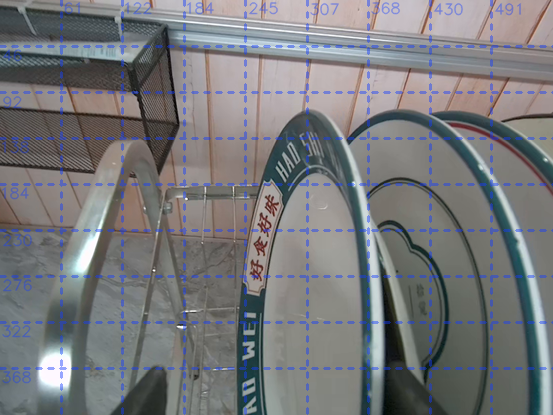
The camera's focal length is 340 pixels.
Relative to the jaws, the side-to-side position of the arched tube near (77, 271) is 8 cm to the left.
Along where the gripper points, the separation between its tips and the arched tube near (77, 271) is 5 cm.
